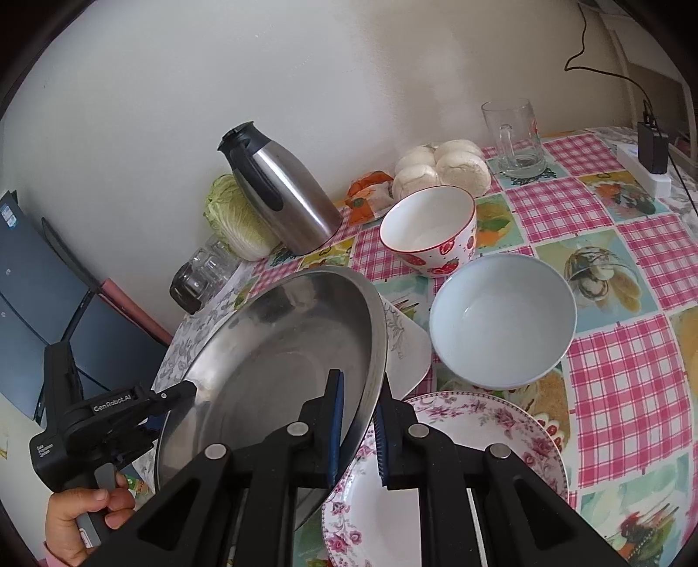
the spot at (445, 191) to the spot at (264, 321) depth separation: 6.2 centimetres
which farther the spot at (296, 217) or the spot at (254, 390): The spot at (296, 217)
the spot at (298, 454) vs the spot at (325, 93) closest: The spot at (298, 454)
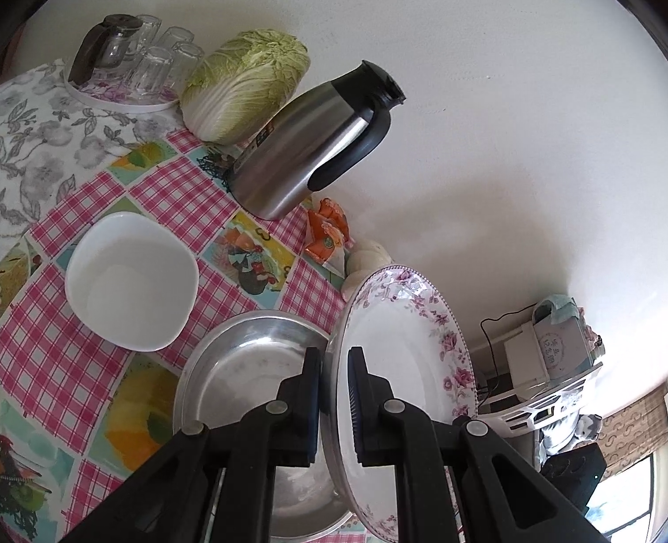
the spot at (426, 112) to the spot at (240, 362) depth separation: 18.4 centimetres
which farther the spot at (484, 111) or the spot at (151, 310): The spot at (484, 111)
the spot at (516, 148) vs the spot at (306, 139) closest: The spot at (306, 139)
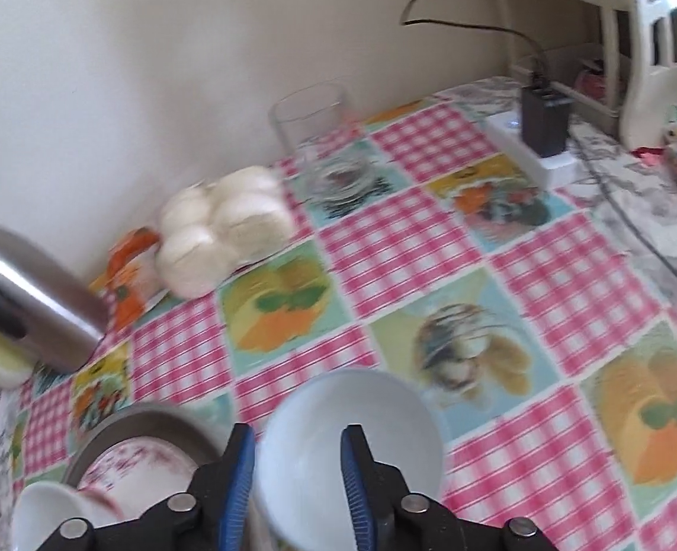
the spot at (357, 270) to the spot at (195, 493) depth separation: 25.6 centimetres
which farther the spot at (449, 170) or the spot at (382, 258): The spot at (449, 170)
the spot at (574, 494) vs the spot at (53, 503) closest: The spot at (53, 503)
